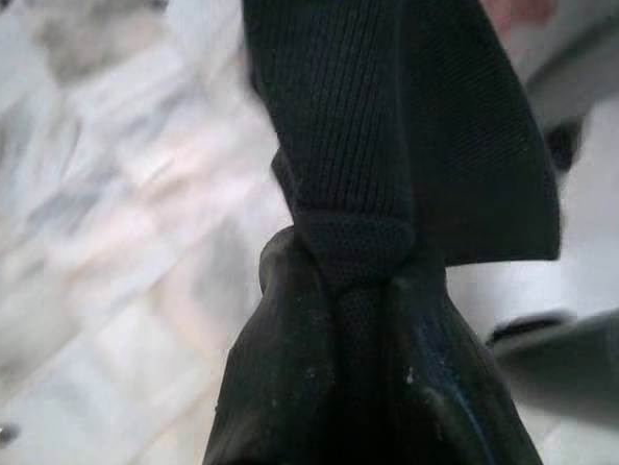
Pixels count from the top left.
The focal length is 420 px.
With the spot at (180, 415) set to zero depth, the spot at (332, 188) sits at -29.0 inches.
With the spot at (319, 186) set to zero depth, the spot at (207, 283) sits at 30.8 inches.
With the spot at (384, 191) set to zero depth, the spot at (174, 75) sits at 36.0 inches.
